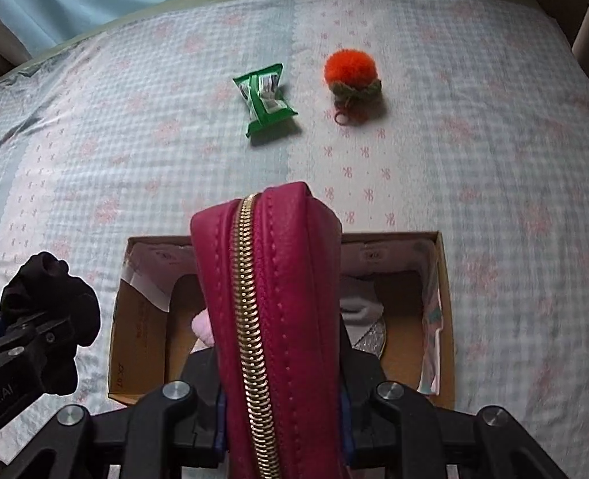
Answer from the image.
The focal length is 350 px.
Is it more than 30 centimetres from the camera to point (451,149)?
yes
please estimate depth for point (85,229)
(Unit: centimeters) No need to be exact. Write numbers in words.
forty-nine centimetres
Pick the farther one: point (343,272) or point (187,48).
point (187,48)
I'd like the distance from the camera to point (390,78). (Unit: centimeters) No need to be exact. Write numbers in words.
forty-seven centimetres
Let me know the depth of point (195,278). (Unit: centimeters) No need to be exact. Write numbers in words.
forty-two centimetres
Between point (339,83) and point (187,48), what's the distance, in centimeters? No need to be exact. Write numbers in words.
thirty-four centimetres
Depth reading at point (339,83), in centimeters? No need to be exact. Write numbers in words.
forty-two centimetres
